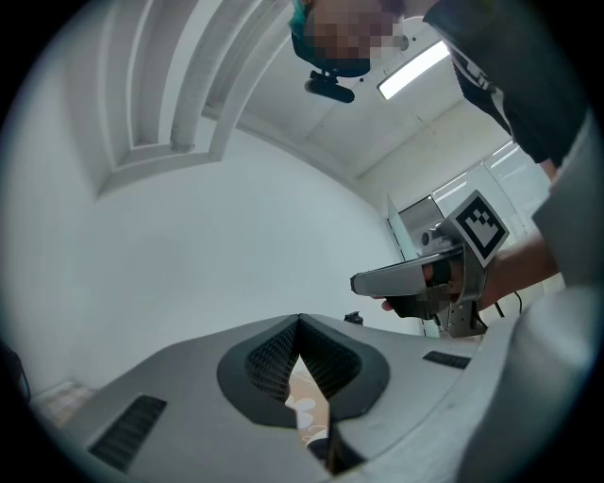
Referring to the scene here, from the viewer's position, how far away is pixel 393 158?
2.110 metres

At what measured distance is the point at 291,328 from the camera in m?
0.091

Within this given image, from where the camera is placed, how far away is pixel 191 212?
533 mm

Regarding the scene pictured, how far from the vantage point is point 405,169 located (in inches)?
76.04

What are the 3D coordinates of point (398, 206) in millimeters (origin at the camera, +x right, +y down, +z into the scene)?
(1566, -580, 2014)

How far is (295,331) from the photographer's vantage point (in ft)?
0.315

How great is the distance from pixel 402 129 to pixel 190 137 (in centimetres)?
295.2

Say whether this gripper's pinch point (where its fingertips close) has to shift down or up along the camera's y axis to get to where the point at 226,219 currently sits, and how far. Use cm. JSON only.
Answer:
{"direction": "up", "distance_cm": 16.1}

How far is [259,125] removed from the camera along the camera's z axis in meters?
1.451

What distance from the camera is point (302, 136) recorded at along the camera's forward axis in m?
1.779

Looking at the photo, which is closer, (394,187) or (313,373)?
(313,373)

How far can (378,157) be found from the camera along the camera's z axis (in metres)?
2.266

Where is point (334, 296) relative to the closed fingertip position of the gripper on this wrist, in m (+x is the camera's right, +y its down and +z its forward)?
(0.191, 0.282, 0.714)

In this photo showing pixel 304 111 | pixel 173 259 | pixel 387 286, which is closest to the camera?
pixel 387 286

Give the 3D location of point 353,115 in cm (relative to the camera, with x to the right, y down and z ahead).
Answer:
(76.3, -187.7, 163.3)

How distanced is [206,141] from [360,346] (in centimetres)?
119.2

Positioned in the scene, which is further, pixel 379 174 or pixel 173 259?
pixel 379 174

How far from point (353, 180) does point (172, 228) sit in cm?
288.2

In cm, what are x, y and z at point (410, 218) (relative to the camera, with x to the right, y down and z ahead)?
(176.0, -38.3, 198.2)

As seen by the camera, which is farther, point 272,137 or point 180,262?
point 272,137

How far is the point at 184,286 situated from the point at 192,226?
0.813 ft

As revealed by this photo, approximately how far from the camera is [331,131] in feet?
6.133

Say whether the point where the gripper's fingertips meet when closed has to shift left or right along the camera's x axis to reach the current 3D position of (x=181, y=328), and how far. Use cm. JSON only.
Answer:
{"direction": "left", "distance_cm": 41.5}

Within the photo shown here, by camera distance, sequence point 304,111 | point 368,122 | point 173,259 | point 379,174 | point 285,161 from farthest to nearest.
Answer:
1. point 379,174
2. point 368,122
3. point 304,111
4. point 285,161
5. point 173,259

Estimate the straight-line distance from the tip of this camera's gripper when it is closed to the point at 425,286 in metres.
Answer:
0.120

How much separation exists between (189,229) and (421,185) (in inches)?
107.62

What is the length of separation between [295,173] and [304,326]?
126.9 centimetres
